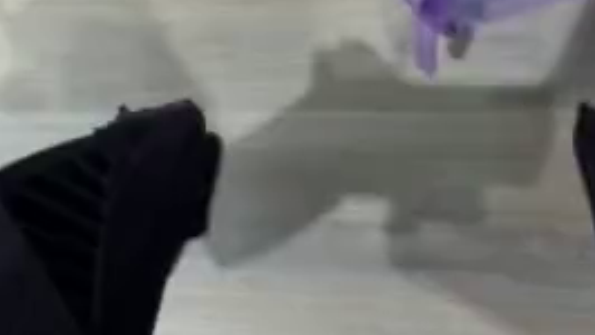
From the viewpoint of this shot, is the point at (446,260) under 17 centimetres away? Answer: No.
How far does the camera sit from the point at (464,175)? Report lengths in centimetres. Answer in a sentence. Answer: The range from the camera to the point at (464,175) is 32 centimetres.
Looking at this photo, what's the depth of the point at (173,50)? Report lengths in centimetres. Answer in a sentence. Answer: Along the camera's viewing axis, the point at (173,50) is 35 centimetres out.
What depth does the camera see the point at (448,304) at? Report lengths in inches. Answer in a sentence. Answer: Looking through the camera, the point at (448,304) is about 13 inches away.
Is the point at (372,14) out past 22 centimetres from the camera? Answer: Yes.
